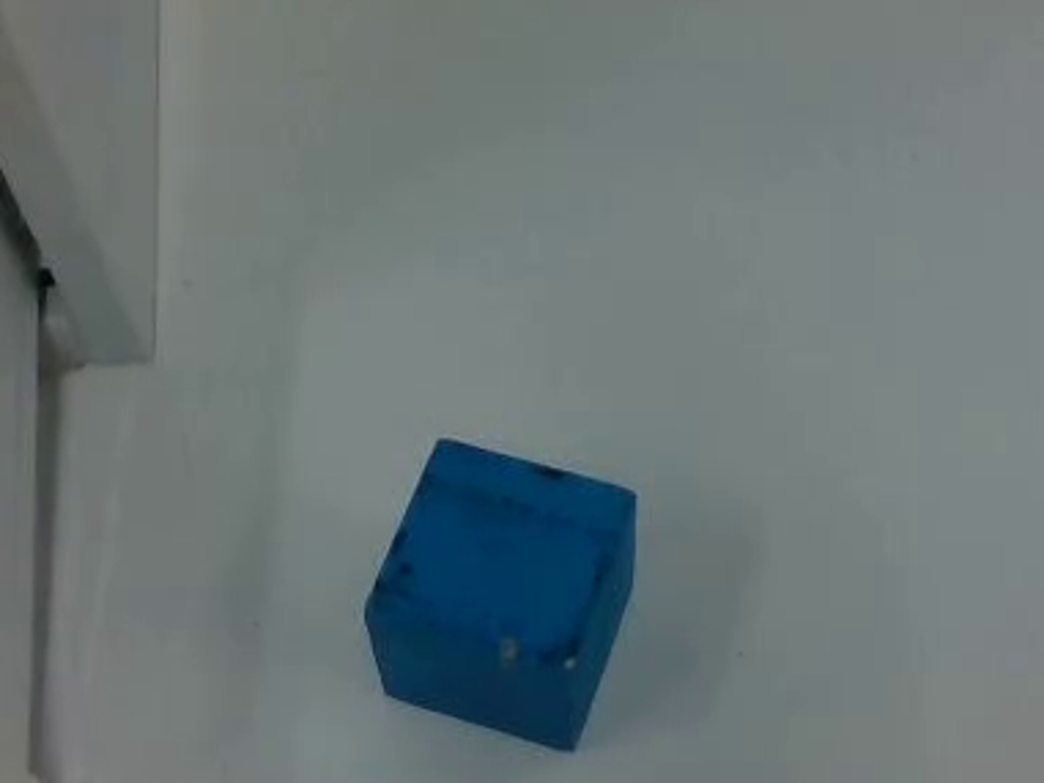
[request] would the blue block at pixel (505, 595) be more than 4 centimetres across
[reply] Yes.
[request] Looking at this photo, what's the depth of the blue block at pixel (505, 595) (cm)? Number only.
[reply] 37.3
